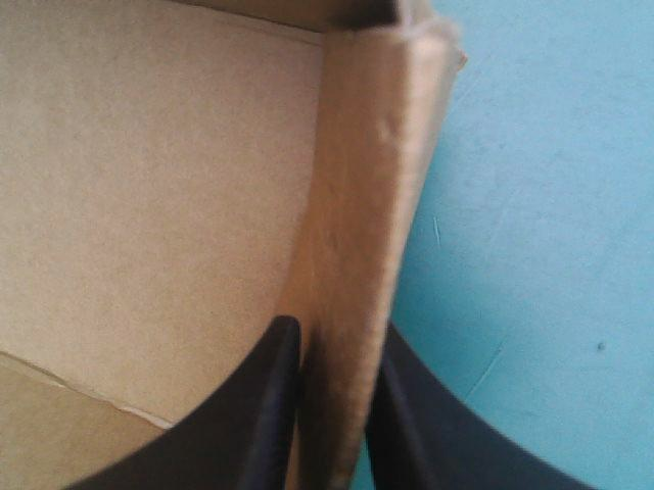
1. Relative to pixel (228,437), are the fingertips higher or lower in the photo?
higher
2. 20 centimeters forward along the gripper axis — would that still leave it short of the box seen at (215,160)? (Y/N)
N
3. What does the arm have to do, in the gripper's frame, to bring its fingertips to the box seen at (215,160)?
left 4.4 centimeters, then up 2.7 centimeters, then forward 8.4 centimeters
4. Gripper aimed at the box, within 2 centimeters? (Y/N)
N
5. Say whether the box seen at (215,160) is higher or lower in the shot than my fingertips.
higher
